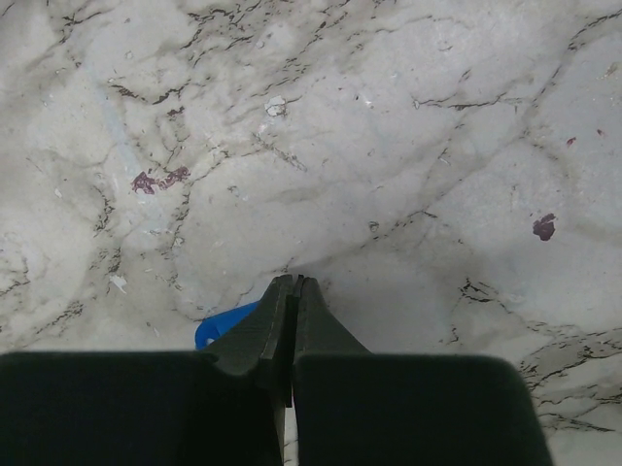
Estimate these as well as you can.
**From where this photo was taken, how far away is the point at 494,213?
1: 137 millimeters
2: 64 millimeters**
1

**Which is closer to the camera if you compare the point at 425,82 and the point at 374,289?
1: the point at 425,82
2: the point at 374,289**
1

**Camera-to-point at 128,21 range?
1: 135 millimeters
2: 90 millimeters
3: 59 millimeters**
1

**How far away does the point at 511,243 sit from the point where this was shot?
1: 138 millimeters
2: 83 millimeters**
1

**camera to the point at 385,235 distance pls
1: 43 millimeters
2: 79 millimeters
3: 144 millimeters
4: 263 millimeters**
3

**Estimate how far from the lens the point at 254,100 is.
1: 256 millimeters
2: 889 millimeters
3: 137 millimeters
4: 477 millimeters**
3

